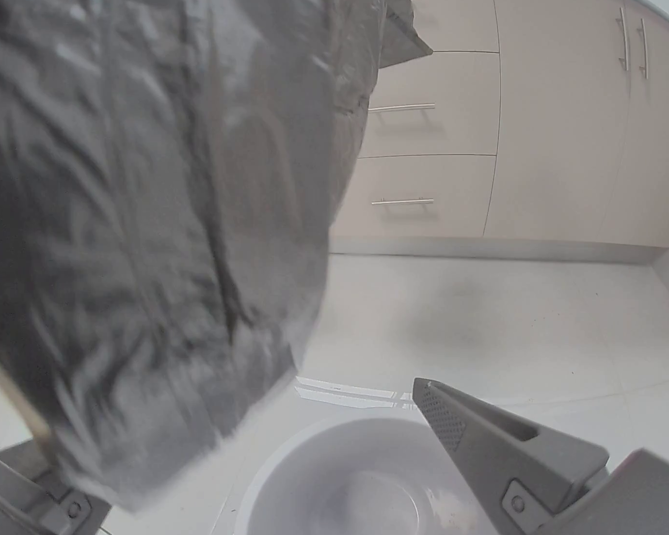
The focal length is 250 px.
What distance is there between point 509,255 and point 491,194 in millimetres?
261

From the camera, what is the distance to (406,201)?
61.6 cm

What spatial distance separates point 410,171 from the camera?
57.1 centimetres

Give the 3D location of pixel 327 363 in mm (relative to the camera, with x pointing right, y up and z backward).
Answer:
(-11, -213, -541)

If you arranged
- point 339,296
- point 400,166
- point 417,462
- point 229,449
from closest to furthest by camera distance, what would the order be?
point 417,462, point 229,449, point 400,166, point 339,296

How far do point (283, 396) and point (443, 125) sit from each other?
2.193 ft

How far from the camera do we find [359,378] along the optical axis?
50.6cm

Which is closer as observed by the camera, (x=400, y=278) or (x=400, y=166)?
(x=400, y=166)

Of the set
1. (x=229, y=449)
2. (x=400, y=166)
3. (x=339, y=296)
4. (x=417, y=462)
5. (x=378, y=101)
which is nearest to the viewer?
(x=417, y=462)

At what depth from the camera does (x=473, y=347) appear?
1.717 feet

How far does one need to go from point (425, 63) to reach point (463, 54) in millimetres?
82

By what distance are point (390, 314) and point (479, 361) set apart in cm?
23.5

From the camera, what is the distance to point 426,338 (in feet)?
1.844

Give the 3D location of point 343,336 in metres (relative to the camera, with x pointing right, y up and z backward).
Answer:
(0.024, -0.165, -0.595)

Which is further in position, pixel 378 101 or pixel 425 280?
pixel 425 280

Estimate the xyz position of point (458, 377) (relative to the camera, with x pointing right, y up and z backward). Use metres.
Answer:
(0.258, -0.222, -0.475)

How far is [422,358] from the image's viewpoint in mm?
524

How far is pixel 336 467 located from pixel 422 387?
10.12 inches

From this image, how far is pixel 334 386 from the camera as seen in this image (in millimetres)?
496

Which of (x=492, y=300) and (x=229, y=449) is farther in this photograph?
(x=492, y=300)

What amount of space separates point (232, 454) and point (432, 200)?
2.325 ft

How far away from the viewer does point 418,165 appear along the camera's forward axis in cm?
55.9

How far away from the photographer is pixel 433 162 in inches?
21.52
